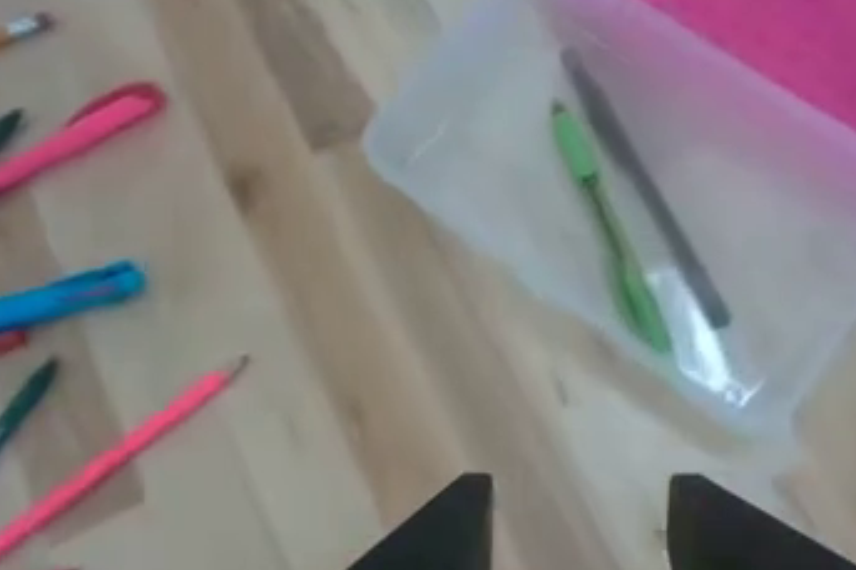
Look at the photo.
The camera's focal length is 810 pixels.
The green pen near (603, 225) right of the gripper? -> yes
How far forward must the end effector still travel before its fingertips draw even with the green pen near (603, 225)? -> The green pen near (603, 225): 10.8 inches.
